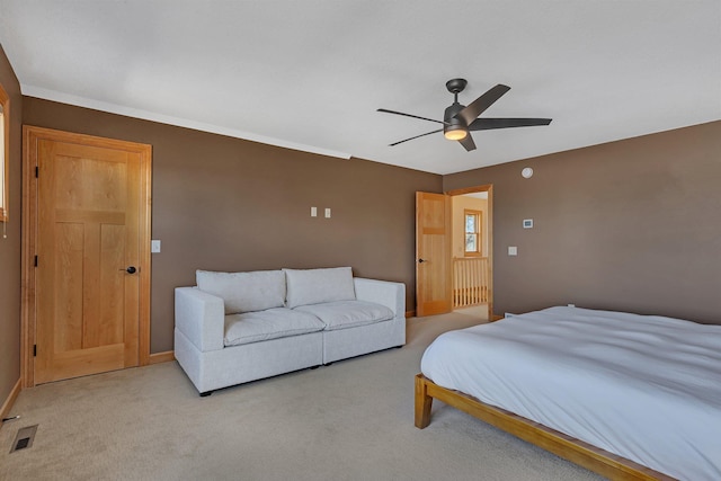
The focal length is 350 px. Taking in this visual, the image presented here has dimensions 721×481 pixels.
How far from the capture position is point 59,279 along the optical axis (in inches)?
116

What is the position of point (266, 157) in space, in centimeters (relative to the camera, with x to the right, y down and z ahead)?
(-110, -97, 409)

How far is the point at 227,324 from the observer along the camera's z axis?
289 centimetres

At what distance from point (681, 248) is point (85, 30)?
536 centimetres

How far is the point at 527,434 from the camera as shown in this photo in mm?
1734

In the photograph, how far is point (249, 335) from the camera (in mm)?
2828

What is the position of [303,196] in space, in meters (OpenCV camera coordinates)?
(-0.72, -0.55, 4.41)

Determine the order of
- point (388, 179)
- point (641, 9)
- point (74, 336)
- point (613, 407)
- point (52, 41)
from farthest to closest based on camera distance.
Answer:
point (388, 179), point (74, 336), point (52, 41), point (641, 9), point (613, 407)

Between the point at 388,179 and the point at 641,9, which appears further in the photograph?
the point at 388,179

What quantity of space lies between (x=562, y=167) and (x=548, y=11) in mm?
3179

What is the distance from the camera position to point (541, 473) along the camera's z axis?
5.85ft

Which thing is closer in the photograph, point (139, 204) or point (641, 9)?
point (641, 9)

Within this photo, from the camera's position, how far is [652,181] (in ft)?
12.5

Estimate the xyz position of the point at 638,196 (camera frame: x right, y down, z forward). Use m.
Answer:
(3.10, -0.49, 3.92)

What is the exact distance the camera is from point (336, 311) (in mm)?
3496

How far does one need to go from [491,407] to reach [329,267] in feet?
9.83

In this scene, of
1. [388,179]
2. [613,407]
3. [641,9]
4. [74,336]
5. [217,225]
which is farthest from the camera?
[388,179]

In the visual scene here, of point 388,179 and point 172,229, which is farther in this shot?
point 388,179

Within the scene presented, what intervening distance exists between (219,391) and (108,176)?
215 cm

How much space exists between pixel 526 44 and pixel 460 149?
2.27 meters

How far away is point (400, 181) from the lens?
5.46 metres

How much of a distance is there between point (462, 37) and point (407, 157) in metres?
2.81

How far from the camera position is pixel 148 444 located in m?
2.03
